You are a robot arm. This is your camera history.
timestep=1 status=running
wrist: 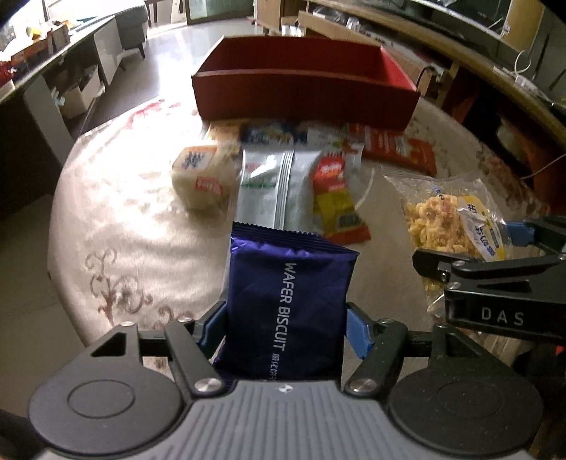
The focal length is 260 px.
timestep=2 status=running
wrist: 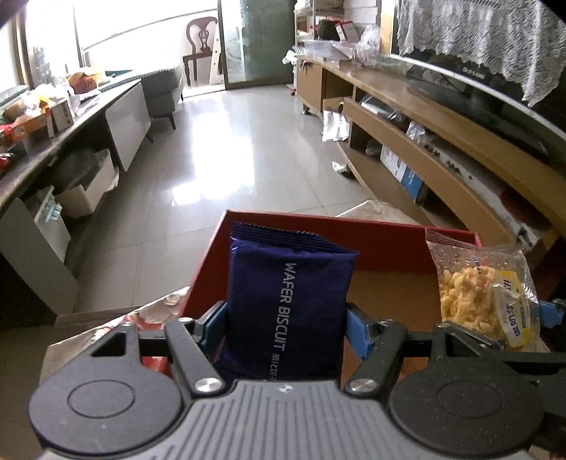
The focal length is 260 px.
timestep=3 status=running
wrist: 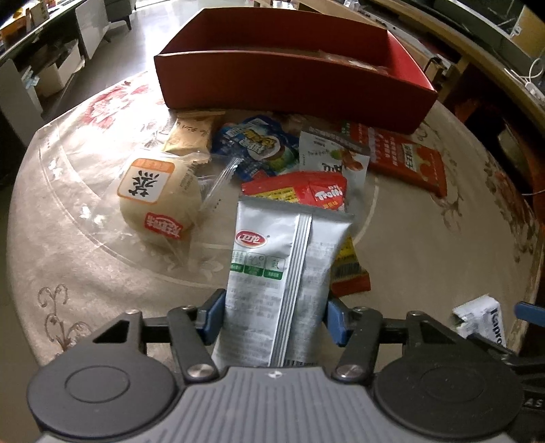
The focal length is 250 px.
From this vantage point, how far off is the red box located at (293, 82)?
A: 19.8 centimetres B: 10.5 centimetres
A
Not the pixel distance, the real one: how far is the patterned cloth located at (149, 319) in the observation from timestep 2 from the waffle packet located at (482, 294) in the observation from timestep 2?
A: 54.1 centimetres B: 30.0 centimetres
B
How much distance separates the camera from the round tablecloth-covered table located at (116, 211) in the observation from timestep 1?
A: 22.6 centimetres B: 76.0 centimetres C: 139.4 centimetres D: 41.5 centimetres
A
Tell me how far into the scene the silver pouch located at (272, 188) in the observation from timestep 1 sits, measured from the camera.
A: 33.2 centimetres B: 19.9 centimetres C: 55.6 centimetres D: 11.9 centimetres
B
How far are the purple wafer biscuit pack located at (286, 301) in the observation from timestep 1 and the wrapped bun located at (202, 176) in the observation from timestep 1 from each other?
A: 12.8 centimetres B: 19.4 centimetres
A
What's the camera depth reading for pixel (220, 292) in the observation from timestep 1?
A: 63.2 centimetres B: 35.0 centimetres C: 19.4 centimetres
C
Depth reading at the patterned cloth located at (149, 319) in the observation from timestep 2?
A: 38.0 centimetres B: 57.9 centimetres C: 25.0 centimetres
C
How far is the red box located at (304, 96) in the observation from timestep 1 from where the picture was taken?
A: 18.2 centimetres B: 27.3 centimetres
B
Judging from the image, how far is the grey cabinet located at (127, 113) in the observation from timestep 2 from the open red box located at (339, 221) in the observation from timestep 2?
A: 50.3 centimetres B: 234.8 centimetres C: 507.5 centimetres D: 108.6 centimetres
D
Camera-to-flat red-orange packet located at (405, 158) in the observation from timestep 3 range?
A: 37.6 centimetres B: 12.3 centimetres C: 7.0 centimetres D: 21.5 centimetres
D
